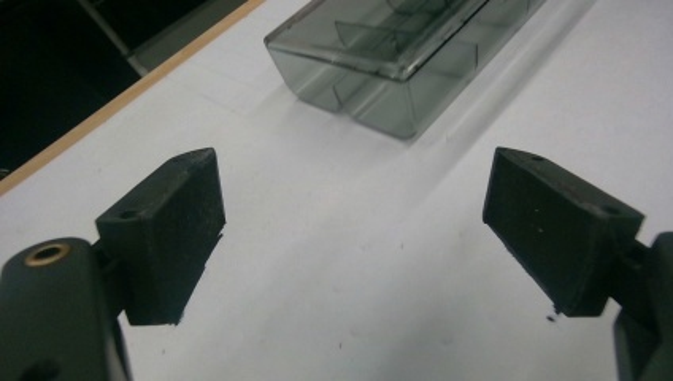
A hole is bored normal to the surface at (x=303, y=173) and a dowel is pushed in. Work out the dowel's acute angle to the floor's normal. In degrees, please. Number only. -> 0
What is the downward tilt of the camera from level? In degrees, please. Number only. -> 47
